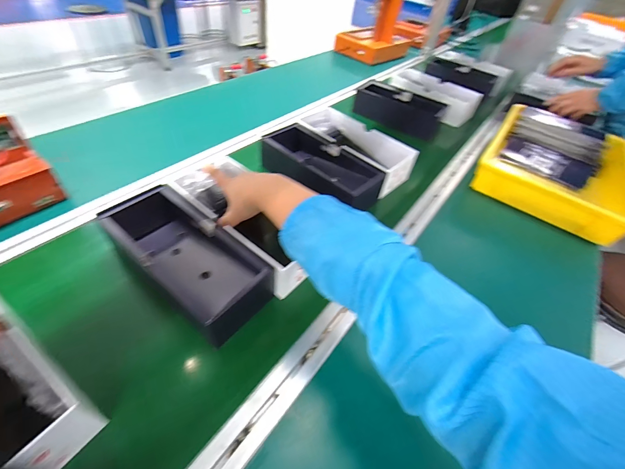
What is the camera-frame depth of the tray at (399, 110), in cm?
89.1
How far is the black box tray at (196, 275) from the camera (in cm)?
43.6
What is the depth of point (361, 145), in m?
0.649
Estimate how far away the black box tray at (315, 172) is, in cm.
62.8
